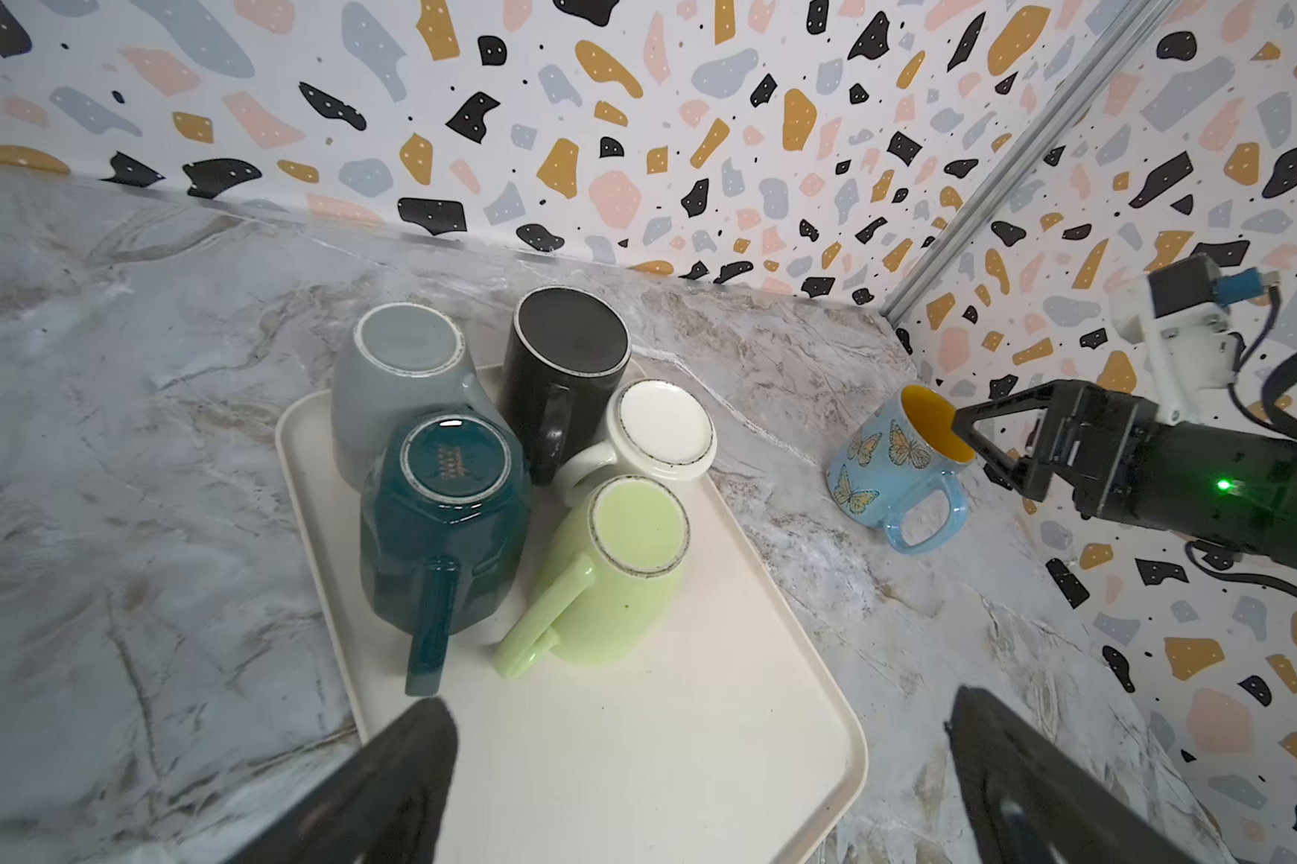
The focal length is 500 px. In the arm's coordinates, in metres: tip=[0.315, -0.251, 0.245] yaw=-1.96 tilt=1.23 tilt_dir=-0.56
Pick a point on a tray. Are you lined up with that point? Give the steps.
Tray: pixel (693, 754)
Where the gripper would land, going straight down: (514, 836)
Offset right in the picture ≈ 0.098 m
Offset up in the picture ≈ 0.041 m
Picture right, in the arm's axes = (cos(yaw), sin(yaw)) = (cos(-1.96), sin(-1.96)) = (-0.379, -0.925)
Picture up, in the arm's axes = (-sin(yaw), cos(yaw)) = (0.925, -0.379)
Move = offset right × picture right + offset up × picture up = 0.098 × (-0.379, -0.925) + 0.041 × (0.925, -0.379) = (0.001, -0.106) m
Goal = tip + move = (0.315, -0.251) + (0.001, -0.106) = (0.316, -0.357) m
Distance to move = √(0.001² + (-0.106)²) = 0.106 m
Lined up (within 0.02 m)? 0.106 ≥ 0.02, so no
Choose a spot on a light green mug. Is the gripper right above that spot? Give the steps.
Light green mug: pixel (608, 576)
Where the gripper would land, going straight down: (514, 836)
Offset right in the picture ≈ 0.009 m
Offset up in the picture ≈ 0.090 m
Picture right, in the arm's axes = (cos(yaw), sin(yaw)) = (cos(-1.96), sin(-1.96)) = (-0.379, -0.925)
Picture up, in the arm's axes = (-sin(yaw), cos(yaw)) = (0.925, -0.379)
Move = offset right × picture right + offset up × picture up = 0.009 × (-0.379, -0.925) + 0.090 × (0.925, -0.379) = (0.080, -0.042) m
Goal = tip + move = (0.315, -0.251) + (0.080, -0.042) = (0.395, -0.293) m
Distance to move = √(0.080² + (-0.042)²) = 0.090 m
Lined up (within 0.02 m)? 0.090 ≥ 0.02, so no
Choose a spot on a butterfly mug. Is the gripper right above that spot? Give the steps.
Butterfly mug: pixel (906, 456)
Where the gripper would land, going straight down: (514, 836)
Offset right in the picture ≈ 0.248 m
Offset up in the picture ≈ 0.242 m
Picture right, in the arm's axes = (cos(yaw), sin(yaw)) = (cos(-1.96), sin(-1.96)) = (-0.379, -0.925)
Picture up, in the arm's axes = (-sin(yaw), cos(yaw)) = (0.925, -0.379)
Move = offset right × picture right + offset up × picture up = 0.248 × (-0.379, -0.925) + 0.242 × (0.925, -0.379) = (0.130, -0.321) m
Goal = tip + move = (0.315, -0.251) + (0.130, -0.321) = (0.445, -0.572) m
Distance to move = √(0.130² + (-0.321)²) = 0.346 m
Lined up (within 0.02 m)? 0.346 ≥ 0.02, so no
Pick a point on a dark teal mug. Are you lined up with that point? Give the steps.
Dark teal mug: pixel (449, 486)
Where the gripper would land, going straight down: (514, 836)
Offset right in the picture ≈ -0.071 m
Offset up in the picture ≈ 0.105 m
Picture right, in the arm's axes = (cos(yaw), sin(yaw)) = (cos(-1.96), sin(-1.96)) = (-0.379, -0.925)
Picture up, in the arm's axes = (-sin(yaw), cos(yaw)) = (0.925, -0.379)
Move = offset right × picture right + offset up × picture up = -0.071 × (-0.379, -0.925) + 0.105 × (0.925, -0.379) = (0.124, 0.026) m
Goal = tip + move = (0.315, -0.251) + (0.124, 0.026) = (0.439, -0.225) m
Distance to move = √(0.124² + 0.026²) = 0.127 m
Lined up (within 0.02 m)? 0.127 ≥ 0.02, so no
